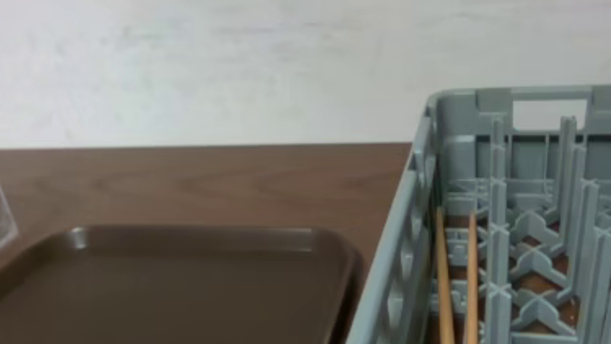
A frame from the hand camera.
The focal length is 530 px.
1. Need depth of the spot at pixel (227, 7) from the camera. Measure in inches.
24.5 inches
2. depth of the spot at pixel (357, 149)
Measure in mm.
625 millimeters
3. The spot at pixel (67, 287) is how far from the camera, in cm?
45.0 centimeters
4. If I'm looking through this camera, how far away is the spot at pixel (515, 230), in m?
0.404 meters
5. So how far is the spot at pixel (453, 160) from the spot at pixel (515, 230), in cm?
9.9 centimeters
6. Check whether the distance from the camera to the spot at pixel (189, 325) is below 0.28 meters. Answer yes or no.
no
